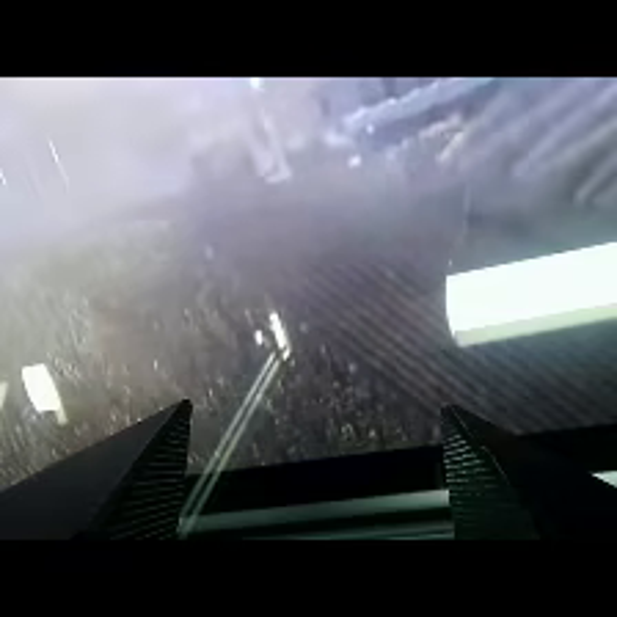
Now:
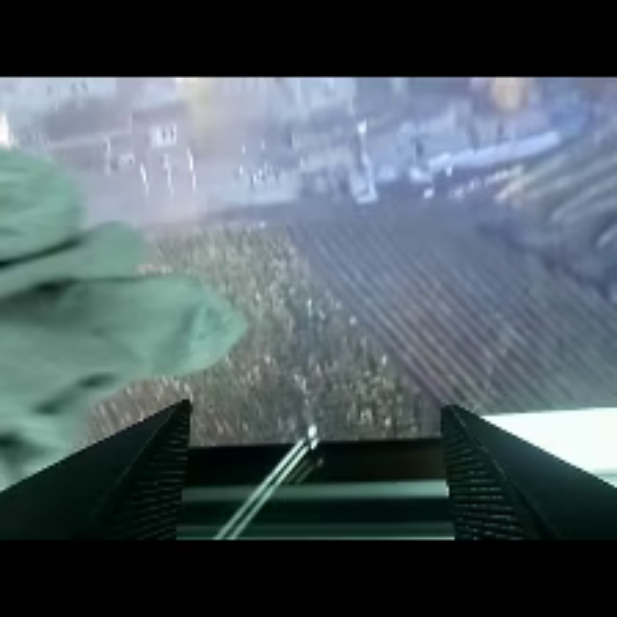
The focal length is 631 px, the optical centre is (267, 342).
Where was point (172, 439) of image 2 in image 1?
on the gripper
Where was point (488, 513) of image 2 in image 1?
on the gripper
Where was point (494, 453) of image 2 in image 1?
on the gripper
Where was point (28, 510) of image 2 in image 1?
on the gripper
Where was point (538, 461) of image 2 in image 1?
on the gripper
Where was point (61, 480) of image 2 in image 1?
on the gripper
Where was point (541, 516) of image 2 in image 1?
on the gripper
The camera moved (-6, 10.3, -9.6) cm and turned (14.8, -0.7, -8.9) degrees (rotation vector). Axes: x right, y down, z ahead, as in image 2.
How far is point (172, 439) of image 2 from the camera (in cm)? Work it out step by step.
In image 1: it moves with the camera, so can't triangulate
Depth by eye ≈ 16.3 cm
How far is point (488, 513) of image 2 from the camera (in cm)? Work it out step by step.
In image 1: it moves with the camera, so can't triangulate
Depth by eye ≈ 14.2 cm
